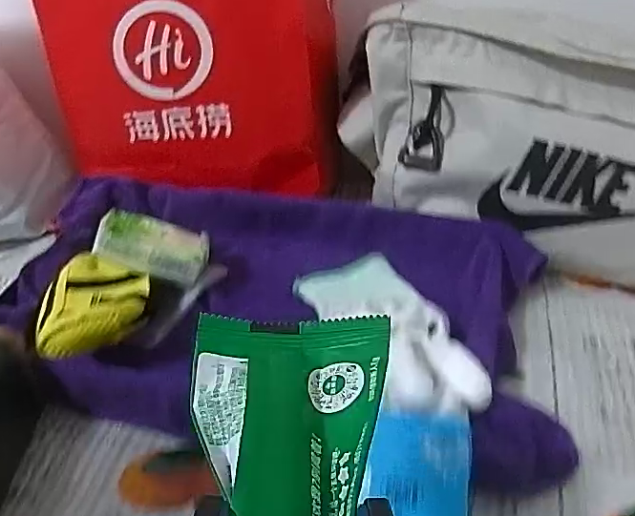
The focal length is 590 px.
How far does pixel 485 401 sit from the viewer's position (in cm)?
25.7

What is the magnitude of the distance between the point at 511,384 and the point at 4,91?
1.596 ft

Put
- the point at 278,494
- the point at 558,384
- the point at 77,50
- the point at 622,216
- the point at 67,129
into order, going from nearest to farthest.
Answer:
the point at 278,494, the point at 558,384, the point at 622,216, the point at 77,50, the point at 67,129

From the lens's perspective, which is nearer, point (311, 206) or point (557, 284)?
point (557, 284)

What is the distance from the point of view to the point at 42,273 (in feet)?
1.332

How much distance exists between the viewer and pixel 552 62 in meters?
0.386

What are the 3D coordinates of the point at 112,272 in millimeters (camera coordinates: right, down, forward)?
(-144, 7, 397)

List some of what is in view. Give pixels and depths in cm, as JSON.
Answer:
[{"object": "green sachet", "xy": [285, 479], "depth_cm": 12.2}]

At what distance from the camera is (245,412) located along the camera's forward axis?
13.7 centimetres

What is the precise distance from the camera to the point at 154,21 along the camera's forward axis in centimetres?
42.6

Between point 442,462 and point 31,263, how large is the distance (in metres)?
0.334

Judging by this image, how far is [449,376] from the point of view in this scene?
0.259m

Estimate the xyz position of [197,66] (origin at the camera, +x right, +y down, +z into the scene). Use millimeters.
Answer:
(-92, -154, 443)

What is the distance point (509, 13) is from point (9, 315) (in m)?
0.445

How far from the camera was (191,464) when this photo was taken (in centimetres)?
29.6

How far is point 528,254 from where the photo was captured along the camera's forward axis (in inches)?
15.21

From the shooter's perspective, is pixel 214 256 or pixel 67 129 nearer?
pixel 214 256

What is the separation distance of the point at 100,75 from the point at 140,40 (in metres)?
0.052
